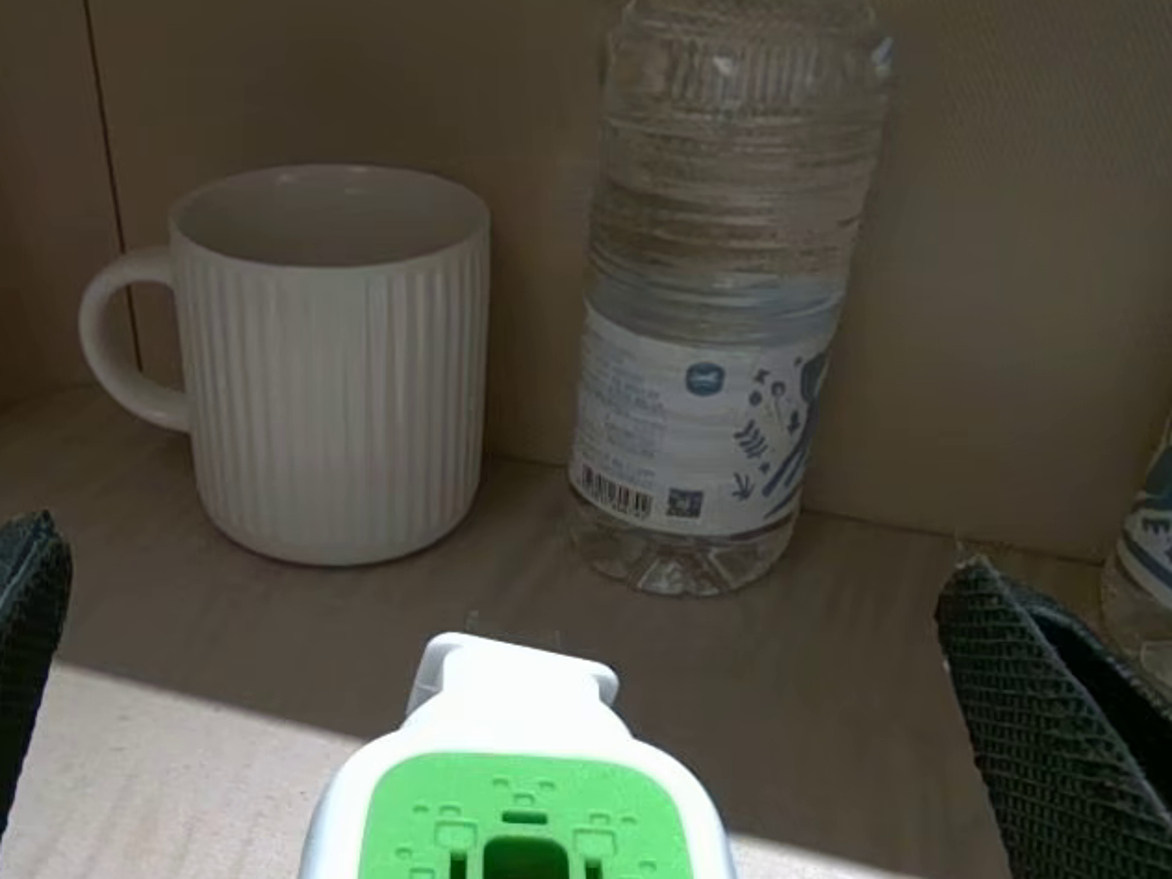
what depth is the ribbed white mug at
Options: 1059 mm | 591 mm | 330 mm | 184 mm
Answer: 330 mm
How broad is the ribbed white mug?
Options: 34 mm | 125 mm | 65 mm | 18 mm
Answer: 125 mm
